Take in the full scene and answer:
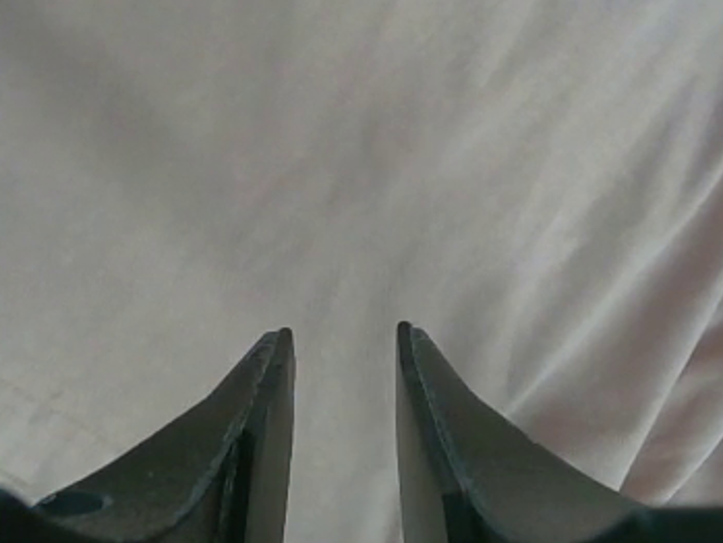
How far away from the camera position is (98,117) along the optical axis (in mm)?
198

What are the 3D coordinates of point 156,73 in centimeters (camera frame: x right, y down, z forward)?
(-5.0, -4.9, 19.7)

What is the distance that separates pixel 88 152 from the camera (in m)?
0.202

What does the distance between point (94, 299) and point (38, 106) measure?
57mm

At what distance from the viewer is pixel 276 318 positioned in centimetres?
24.4

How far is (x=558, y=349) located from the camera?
281 mm

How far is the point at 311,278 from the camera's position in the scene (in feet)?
0.787

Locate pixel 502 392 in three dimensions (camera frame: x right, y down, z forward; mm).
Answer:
(49, 42, 285)

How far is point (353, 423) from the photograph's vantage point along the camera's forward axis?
0.275 metres

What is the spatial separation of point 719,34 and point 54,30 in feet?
0.578

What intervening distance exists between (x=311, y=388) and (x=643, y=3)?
150mm

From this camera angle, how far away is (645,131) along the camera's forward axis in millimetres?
235

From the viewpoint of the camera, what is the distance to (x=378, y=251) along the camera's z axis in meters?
0.241

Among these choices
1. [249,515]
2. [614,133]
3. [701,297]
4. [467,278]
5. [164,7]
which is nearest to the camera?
[249,515]

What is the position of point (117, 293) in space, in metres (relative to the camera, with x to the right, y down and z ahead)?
(-0.068, 0.006, 0.226)

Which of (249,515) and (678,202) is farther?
(678,202)

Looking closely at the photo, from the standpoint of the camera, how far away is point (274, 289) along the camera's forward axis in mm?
238

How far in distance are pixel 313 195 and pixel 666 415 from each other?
173mm

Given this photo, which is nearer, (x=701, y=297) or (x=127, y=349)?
(x=127, y=349)

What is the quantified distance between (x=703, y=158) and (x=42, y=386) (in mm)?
207

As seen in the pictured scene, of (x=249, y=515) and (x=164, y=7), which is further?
(x=164, y=7)

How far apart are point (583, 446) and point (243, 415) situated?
234mm

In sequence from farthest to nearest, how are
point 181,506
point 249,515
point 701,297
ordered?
point 701,297, point 249,515, point 181,506
